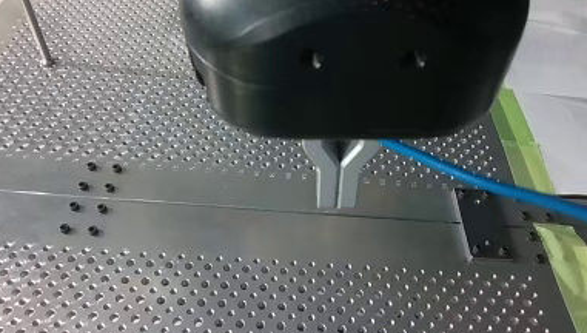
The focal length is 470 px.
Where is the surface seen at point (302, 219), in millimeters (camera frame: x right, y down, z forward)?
(11, 62, 543)

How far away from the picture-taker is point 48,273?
47.9 centimetres

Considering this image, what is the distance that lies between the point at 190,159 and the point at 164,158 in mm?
33

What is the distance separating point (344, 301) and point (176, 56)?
0.461m

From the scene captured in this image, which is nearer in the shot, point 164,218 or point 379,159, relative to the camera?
point 164,218

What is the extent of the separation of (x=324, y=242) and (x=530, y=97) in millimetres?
434

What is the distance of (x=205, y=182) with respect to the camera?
1.870 ft

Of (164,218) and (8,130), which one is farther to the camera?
(8,130)

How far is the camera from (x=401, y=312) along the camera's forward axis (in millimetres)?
476

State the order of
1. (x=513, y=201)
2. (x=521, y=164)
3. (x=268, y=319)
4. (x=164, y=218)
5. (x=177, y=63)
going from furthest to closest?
(x=177, y=63), (x=521, y=164), (x=513, y=201), (x=164, y=218), (x=268, y=319)

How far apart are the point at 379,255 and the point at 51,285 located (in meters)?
0.341

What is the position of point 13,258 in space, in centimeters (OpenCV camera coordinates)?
(-28.9, 9.5, 48.8)

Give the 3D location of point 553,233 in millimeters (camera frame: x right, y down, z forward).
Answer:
(308, 79, 549)

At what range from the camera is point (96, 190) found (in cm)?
55.0

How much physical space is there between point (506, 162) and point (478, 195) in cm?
8.4

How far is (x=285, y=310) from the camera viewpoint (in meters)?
0.468

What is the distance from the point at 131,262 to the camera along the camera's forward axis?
1.624ft

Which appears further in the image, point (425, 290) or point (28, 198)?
point (28, 198)

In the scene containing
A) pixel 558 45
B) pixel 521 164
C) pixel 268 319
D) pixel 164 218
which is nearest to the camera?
pixel 268 319

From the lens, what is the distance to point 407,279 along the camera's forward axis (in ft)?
1.641

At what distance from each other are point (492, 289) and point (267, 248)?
246 mm

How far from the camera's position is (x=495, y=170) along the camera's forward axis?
616mm

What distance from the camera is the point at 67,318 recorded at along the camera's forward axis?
448 mm
